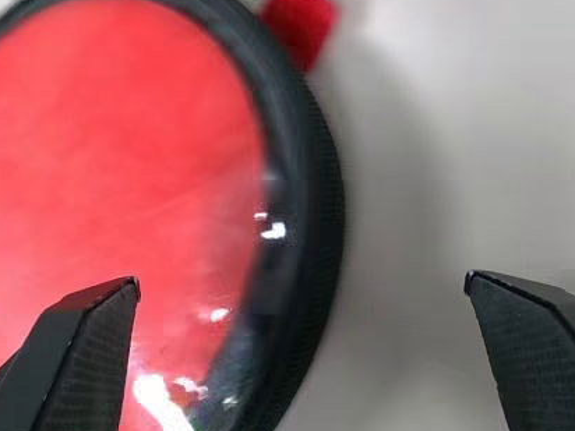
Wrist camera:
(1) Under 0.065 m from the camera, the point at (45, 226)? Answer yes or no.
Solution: No.
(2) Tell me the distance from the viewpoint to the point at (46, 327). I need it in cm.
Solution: 7.3 cm.
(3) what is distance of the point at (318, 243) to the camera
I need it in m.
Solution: 0.124 m.
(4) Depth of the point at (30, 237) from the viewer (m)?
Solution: 0.164 m.
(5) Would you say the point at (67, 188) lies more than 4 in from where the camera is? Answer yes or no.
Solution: Yes.
